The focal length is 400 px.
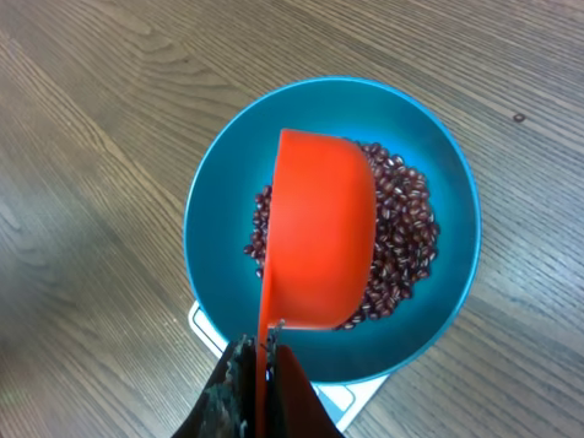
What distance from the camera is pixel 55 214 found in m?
0.442

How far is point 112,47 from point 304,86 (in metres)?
0.323

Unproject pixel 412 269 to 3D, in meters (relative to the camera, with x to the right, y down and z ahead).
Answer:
(0.073, 0.031, 0.247)

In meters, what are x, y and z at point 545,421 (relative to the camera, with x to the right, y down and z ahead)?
(0.155, 0.124, 0.252)

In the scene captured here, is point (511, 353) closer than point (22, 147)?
Yes

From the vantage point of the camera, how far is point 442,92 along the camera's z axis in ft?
0.984

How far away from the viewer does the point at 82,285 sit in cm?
41.2

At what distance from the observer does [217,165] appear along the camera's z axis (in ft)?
0.837

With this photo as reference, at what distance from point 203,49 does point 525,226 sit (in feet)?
1.054

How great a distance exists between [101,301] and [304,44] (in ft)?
1.049

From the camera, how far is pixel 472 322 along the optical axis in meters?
0.274

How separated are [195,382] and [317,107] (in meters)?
0.256

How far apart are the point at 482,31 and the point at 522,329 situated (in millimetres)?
210

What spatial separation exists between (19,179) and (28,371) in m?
0.230

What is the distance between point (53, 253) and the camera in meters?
0.435

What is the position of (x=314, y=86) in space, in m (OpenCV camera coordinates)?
(0.013, -0.076, 0.228)

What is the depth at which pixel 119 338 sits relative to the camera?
0.384 m

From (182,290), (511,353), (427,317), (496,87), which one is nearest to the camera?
(427,317)

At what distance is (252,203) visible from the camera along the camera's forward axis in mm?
288

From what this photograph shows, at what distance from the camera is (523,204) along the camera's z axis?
27.2cm

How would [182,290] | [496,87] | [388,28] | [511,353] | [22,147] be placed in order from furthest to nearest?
[22,147] > [182,290] > [388,28] > [496,87] > [511,353]

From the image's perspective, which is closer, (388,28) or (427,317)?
(427,317)

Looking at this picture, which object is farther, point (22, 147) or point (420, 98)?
point (22, 147)
